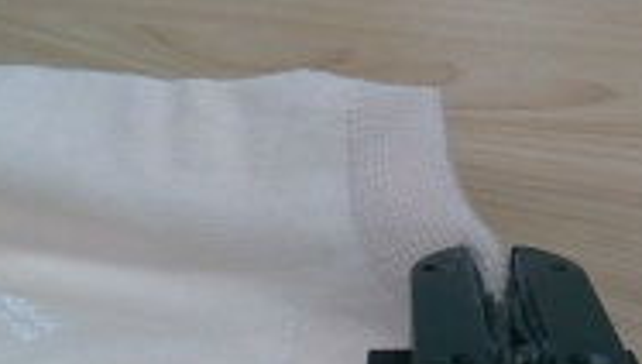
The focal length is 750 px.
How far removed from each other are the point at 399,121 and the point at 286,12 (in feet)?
0.625

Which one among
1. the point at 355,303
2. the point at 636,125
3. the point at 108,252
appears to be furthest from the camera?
the point at 636,125

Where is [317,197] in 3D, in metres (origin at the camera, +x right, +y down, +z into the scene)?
(0.000, 0.002, 0.101)

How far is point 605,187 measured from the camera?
0.187 metres

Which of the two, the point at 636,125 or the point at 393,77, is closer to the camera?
the point at 636,125

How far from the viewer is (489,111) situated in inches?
8.66

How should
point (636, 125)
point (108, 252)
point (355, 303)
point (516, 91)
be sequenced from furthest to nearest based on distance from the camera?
1. point (516, 91)
2. point (636, 125)
3. point (108, 252)
4. point (355, 303)

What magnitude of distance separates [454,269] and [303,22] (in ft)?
0.672

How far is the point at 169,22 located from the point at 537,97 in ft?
0.518

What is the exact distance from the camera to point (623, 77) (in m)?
0.212

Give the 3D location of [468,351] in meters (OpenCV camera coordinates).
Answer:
(0.015, 0.017, 0.074)

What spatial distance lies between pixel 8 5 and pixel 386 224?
31.7 centimetres

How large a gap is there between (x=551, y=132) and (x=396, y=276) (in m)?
0.128

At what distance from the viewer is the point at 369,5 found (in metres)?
0.278

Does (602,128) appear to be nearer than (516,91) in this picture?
Yes

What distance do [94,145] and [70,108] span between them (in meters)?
0.016

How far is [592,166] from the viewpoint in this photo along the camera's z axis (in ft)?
0.633

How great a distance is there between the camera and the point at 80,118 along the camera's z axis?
151mm

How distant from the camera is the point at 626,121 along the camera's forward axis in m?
0.200

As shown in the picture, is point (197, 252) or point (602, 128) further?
point (602, 128)

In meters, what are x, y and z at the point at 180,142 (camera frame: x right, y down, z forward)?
(-0.023, -0.006, 0.133)

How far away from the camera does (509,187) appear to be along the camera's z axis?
0.197m

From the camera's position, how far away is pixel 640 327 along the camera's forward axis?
0.513 feet
